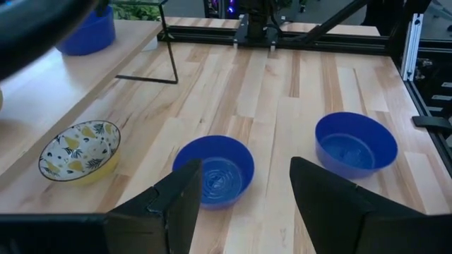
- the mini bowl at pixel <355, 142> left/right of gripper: Right
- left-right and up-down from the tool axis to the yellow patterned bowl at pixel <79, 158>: Left 270 millimetres, then down 128 millimetres
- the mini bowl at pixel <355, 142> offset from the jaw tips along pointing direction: 280 millimetres
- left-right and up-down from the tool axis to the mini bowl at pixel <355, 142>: Right 219 millimetres, then down 106 millimetres
